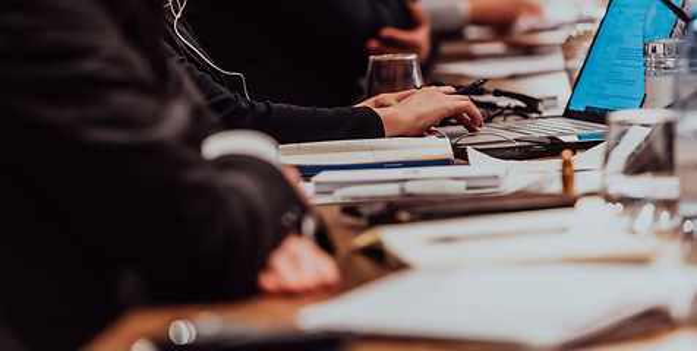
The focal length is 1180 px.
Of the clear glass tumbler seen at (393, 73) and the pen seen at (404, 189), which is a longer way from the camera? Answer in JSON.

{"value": "clear glass tumbler"}

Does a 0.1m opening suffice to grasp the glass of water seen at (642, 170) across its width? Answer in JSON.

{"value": true}

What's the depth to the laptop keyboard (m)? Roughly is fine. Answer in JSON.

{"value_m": 1.6}

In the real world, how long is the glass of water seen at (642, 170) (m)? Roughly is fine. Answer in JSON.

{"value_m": 0.1}

